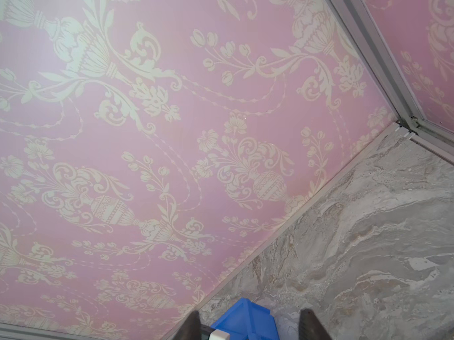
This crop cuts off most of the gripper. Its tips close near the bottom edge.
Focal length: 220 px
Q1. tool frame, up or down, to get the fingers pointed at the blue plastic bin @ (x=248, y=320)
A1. down

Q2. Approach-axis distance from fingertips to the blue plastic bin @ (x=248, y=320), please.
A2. 229 mm

